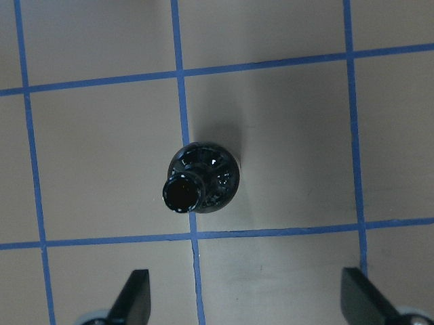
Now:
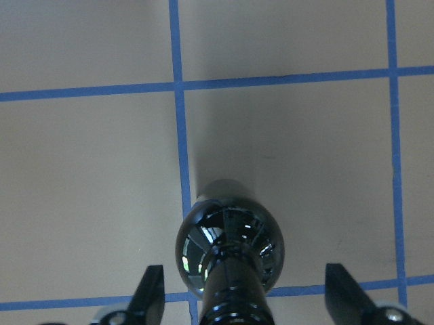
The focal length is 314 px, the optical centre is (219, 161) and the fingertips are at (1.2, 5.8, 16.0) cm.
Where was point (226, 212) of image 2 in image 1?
[200, 149]
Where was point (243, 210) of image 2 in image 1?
[213, 150]
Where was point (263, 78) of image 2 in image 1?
[245, 64]
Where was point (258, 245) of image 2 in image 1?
[218, 171]
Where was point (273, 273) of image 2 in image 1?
[228, 191]
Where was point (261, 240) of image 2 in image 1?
[222, 169]
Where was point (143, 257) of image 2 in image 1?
[156, 205]
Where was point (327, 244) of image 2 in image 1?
[299, 195]
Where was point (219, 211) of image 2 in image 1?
[196, 149]
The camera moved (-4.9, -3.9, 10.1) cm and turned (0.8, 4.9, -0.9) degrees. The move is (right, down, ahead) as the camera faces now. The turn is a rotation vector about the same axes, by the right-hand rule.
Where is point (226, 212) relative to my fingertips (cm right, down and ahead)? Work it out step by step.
Same point in image 1: (200, 149)
Lens distortion: small
Without the rotation = (200, 149) rotated by (-0.8, -4.9, 0.9) degrees = (173, 153)
Parallax in y = 153 - 212 = -59 px
Pixels from centre = 153 - 161 = -8 px
Depth = (focal length * move down - pixels from centre * move ahead) / parallax = (314 * (-3.9) - (-8) * 10.1) / (-59) = (-1224.6 - (-80.8)) / (-59) = -1143.8 / (-59) = 19.4 cm
Right of the camera = (x - centre x) * depth / focal length = (226 - 219) * 19.4 / 314 = 0.4 cm
Down from the camera = (y - centre y) * depth / focal length = (212 - 161) * 19.4 / 314 = 3.2 cm
Offset = (right, down, depth) - fingertips = (0.4, 3.2, 19.4) - (1.2, 5.8, 16.0) = (-0.8, -2.6, 3.4) cm
Between the fingers? no
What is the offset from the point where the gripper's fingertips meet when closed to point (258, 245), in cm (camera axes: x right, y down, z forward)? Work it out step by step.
Same point in image 1: (218, 171)
Lens distortion: small
Without the rotation = (218, 171) rotated by (-0.8, -4.9, 0.9) degrees = (191, 175)
Parallax in y = 175 - 245 = -70 px
Pixels from centre = 175 - 161 = 14 px
Depth = (focal length * move down - pixels from centre * move ahead) / parallax = (314 * (-3.9) - 14 * 10.1) / (-70) = (-1224.6 - 141.4) / (-70) = -1366 / (-70) = 19.5 cm
Right of the camera = (x - centre x) * depth / focal length = (258 - 219) * 19.5 / 314 = 2.4 cm
Down from the camera = (y - centre y) * depth / focal length = (245 - 161) * 19.5 / 314 = 5.2 cm
Offset = (right, down, depth) - fingertips = (2.4, 5.2, 19.5) - (1.2, 5.8, 16.0) = (1.2, -0.6, 3.5) cm
Between the fingers? no
